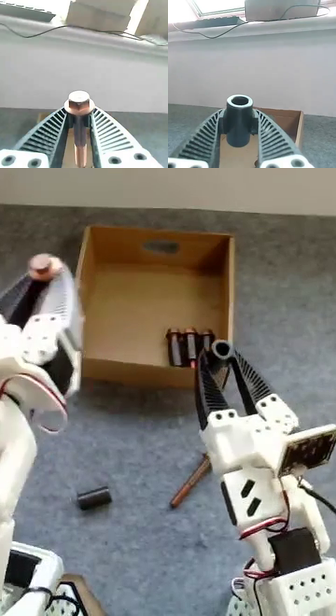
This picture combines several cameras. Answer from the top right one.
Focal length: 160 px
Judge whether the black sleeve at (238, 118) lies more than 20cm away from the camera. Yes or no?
No.
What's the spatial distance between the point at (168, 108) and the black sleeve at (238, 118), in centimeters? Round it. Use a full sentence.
As the crow flies, the point at (168, 108) to the black sleeve at (238, 118) is 63cm.
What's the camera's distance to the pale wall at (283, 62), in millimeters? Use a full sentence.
The distance from the camera to the pale wall at (283, 62) is 436mm.
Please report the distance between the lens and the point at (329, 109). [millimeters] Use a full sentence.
From where the picture was taken, the point at (329, 109) is about 438mm away.
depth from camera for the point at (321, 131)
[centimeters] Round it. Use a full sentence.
In camera coordinates, the point at (321, 131) has a depth of 40cm.
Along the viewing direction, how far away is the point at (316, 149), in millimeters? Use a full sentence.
The range from the camera to the point at (316, 149) is 337mm.
